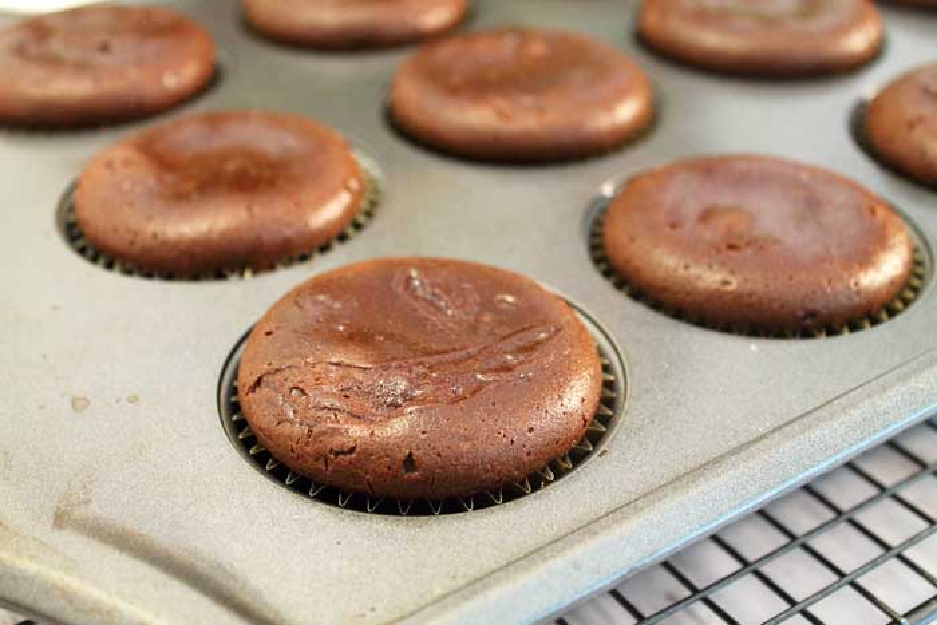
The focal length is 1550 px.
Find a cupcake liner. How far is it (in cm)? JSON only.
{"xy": [423, 507], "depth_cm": 26.4}
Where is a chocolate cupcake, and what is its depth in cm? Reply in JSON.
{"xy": [418, 379], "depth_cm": 27.1}
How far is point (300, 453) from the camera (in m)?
0.266
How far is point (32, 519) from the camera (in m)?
0.257
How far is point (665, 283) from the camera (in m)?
0.308
